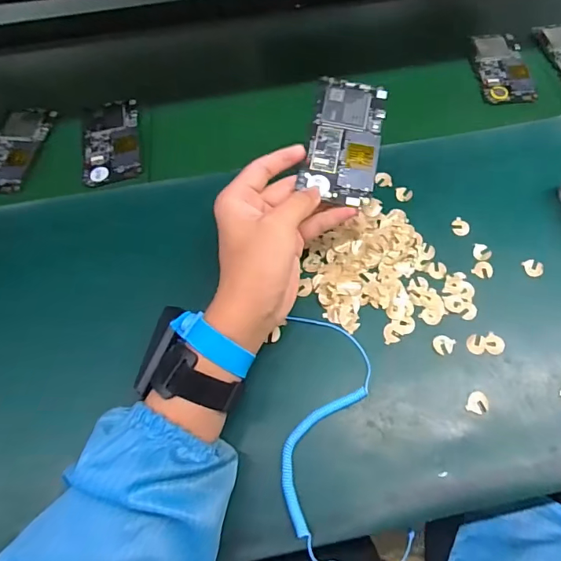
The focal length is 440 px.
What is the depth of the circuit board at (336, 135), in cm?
40.3
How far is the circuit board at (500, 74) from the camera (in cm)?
56.7
